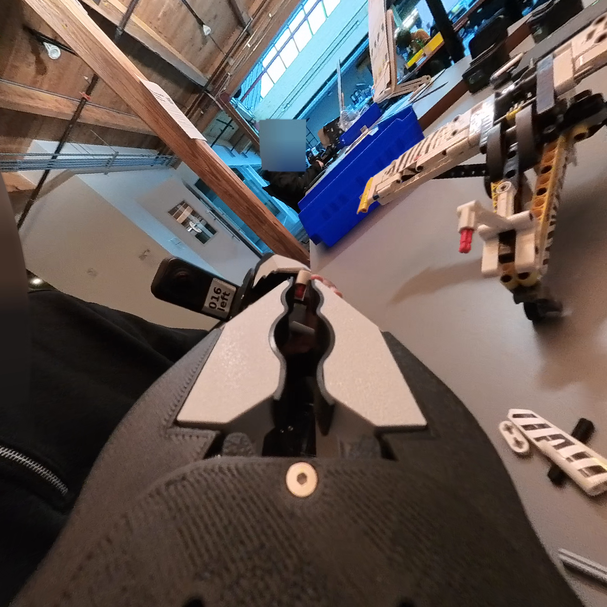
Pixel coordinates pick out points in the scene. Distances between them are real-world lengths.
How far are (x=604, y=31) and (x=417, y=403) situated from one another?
240 mm

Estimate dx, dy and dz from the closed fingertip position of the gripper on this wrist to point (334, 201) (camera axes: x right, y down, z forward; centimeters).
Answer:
(6.4, -19.3, 36.5)

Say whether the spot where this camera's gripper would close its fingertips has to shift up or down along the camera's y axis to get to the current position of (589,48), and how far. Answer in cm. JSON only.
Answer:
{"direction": "up", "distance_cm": 13.3}

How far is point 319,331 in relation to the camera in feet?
0.346

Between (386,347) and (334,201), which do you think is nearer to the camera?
(386,347)

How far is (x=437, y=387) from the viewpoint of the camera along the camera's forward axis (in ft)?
0.240

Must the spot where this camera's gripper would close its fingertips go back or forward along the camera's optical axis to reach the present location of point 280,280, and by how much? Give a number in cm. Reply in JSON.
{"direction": "forward", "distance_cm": 4.0}

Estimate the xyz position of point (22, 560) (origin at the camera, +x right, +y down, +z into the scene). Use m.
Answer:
(-0.175, 0.161, 0.159)

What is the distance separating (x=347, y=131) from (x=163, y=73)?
4.304 metres

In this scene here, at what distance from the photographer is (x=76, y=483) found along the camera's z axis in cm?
20.3

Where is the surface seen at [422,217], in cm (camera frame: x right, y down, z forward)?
(16.9, -12.3, 36.2)

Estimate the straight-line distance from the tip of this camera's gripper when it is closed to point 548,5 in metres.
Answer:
0.733

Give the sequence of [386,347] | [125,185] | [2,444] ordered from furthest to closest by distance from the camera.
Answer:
[125,185] → [2,444] → [386,347]

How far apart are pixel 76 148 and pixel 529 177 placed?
209.05 inches

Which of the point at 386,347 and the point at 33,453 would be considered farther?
the point at 33,453

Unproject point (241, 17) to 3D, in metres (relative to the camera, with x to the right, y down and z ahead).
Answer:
(-1.034, -4.786, 4.262)

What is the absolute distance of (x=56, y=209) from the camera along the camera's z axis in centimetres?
359.2

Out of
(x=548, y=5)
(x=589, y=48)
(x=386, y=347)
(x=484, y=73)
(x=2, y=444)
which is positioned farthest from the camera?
(x=484, y=73)

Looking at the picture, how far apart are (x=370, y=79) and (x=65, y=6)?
504.4 centimetres

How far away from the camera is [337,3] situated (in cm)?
465.5

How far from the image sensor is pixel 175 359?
0.363 m

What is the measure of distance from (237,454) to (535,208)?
20.2 centimetres

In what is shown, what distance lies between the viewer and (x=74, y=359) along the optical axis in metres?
0.251

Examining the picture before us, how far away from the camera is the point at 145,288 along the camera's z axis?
12.941 ft

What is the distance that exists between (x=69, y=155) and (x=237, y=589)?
4809 mm

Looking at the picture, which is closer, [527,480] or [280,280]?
[527,480]

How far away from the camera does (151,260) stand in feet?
12.996
